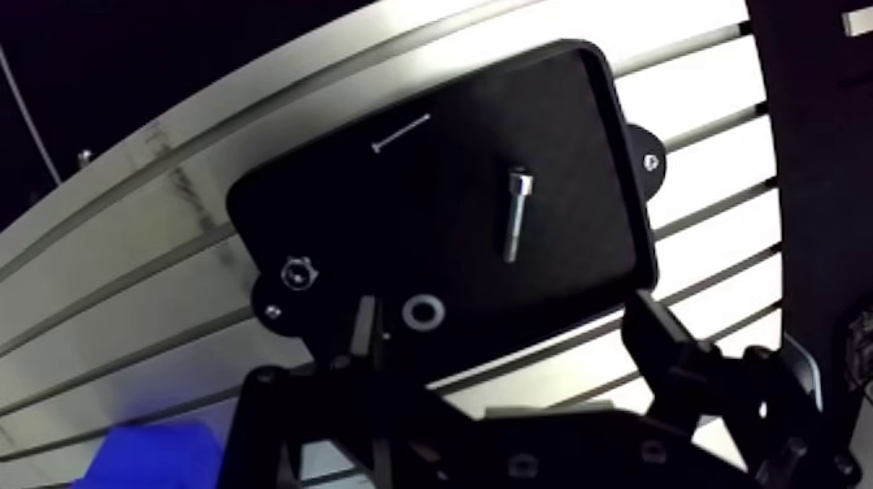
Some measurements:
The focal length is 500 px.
What width must the gripper clear to close on the nut seen at (300, 271) in mm? Roughly is fine. Answer in JSON.
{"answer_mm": 19}
Please report the distance between the lens and the nut seen at (300, 271). Report lengths in mm. Roughly is fine. Answer in JSON.
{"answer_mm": 260}
Range to the black tray seen at (573, 142) in mm? Roughly is fine. Answer in JSON.
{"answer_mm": 241}
